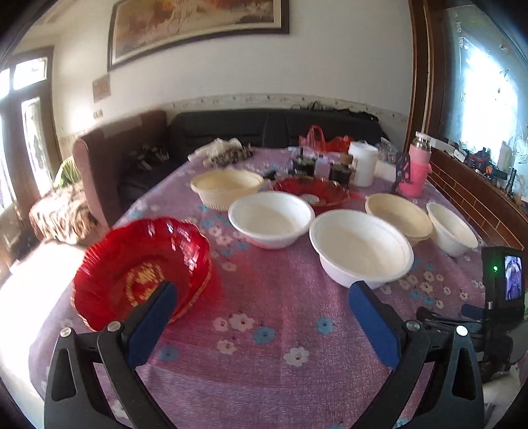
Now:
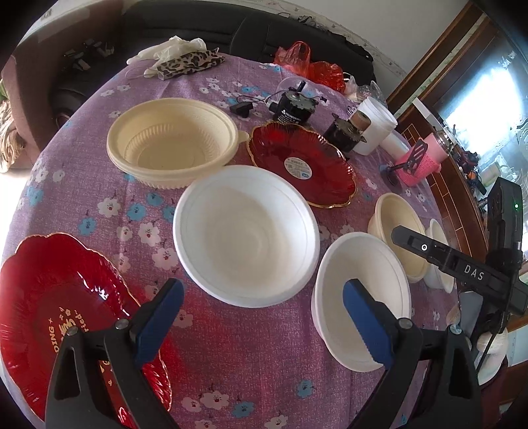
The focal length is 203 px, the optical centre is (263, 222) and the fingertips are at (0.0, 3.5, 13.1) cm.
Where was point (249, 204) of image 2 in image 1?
[275, 214]
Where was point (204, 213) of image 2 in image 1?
[247, 215]
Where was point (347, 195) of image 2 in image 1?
[340, 200]
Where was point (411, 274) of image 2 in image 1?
[410, 233]
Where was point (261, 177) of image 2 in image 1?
[278, 196]
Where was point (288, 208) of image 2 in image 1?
[295, 208]
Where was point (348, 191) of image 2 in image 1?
[341, 198]
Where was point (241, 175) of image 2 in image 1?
[266, 196]
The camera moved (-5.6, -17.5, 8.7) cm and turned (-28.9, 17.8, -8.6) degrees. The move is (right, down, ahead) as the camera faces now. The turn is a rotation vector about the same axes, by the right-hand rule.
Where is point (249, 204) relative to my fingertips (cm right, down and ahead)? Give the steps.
Match in image 1: (275, 214)
Lens distortion: small
Without the rotation = (275, 214) rotated by (28.9, -17.8, 8.6) degrees = (216, 93)
Disparity in y = 93 − 204 = -111 px
Pixels from centre = 93 − 222 = -129 px
Depth = (focal length × move down − pixels from centre × move ahead) / disparity = (203 × (-17.5) − (-129) × 8.7) / (-111) = (-3552.5 − (-1122.3)) / (-111) = -2430.2 / (-111) = 21.9 cm
Right of the camera = (x − centre x) × depth / focal length = (249 − 263) × 21.9 / 203 = -1.5 cm
Down from the camera = (y − centre y) × depth / focal length = (204 − 222) × 21.9 / 203 = -1.9 cm
From the fingertips = (right, down, depth) − fingertips = (-1.5, -1.9, 21.9) − (0.0, 3.5, 13.1) = (-1.5, -5.4, 8.8) cm
Between the fingers? no
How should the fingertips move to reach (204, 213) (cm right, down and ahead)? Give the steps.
Match in image 1: (247, 215)
Lens distortion: small
Without the rotation = (247, 215) rotated by (28.9, -17.8, 8.6) degrees = (180, 85)
Disparity in y = 85 − 213 = -128 px
Pixels from centre = 85 − 222 = -137 px
Depth = (focal length × move down − pixels from centre × move ahead) / disparity = (203 × (-17.5) − (-137) × 8.7) / (-128) = (-3552.5 − (-1191.9)) / (-128) = -2360.6 / (-128) = 18.4 cm
Right of the camera ≈ -5.5 cm
Down from the camera ≈ -0.9 cm
From the fingertips = (right, down, depth) − fingertips = (-5.5, -0.9, 18.4) − (0.0, 3.5, 13.1) = (-5.5, -4.4, 5.3) cm
Between the fingers? no
